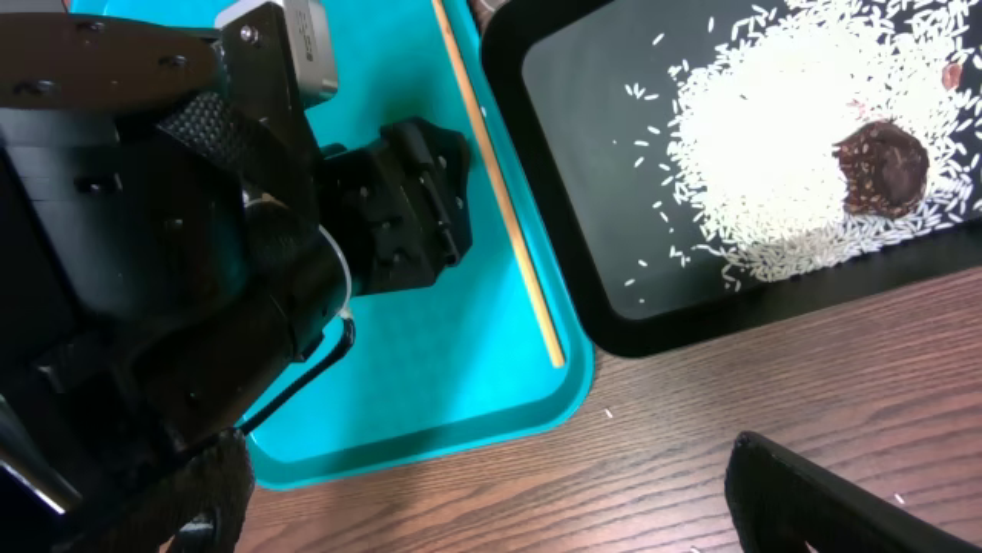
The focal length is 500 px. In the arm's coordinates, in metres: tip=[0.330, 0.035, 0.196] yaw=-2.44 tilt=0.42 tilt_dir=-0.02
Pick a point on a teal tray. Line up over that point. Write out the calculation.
Teal tray: pixel (445, 386)
Going straight down, the gripper lands at: (601, 284)
Gap right in the image ≈ -0.097 m
Gap up in the image ≈ -0.075 m
Image right, in the arm's axes = (cos(yaw), sin(yaw)) = (cos(-2.44), sin(-2.44)) = (-0.764, -0.645)
Image up, in the arm's axes = (-sin(yaw), cos(yaw)) = (0.645, -0.764)
Move = gap right × image right + gap up × image up = -0.097 × (-0.764, -0.645) + (-0.075) × (0.645, -0.764) = (0.026, 0.120) m
Target = tip + move = (0.330, 0.035) + (0.026, 0.120) = (0.356, 0.155) m
Distance to move = √(0.026² + 0.120²) = 0.123 m
Lined up before moving (within 0.02 m)? 0.123 ≥ 0.02, so no
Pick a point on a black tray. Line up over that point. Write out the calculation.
Black tray: pixel (557, 79)
Going straight down, the gripper lands at: (601, 284)
Gap right in the image ≈ -0.028 m
Gap up in the image ≈ 0.113 m
Image right, in the arm's axes = (cos(yaw), sin(yaw)) = (cos(-2.44), sin(-2.44)) = (-0.764, -0.645)
Image up, in the arm's axes = (-sin(yaw), cos(yaw)) = (0.645, -0.764)
Move = gap right × image right + gap up × image up = -0.028 × (-0.764, -0.645) + 0.113 × (0.645, -0.764) = (0.094, -0.068) m
Target = tip + move = (0.330, 0.035) + (0.094, -0.068) = (0.424, -0.033) m
Distance to move = √(0.094² + (-0.068)²) = 0.116 m
Lined up before moving (within 0.02 m)? 0.116 ≥ 0.02, so no
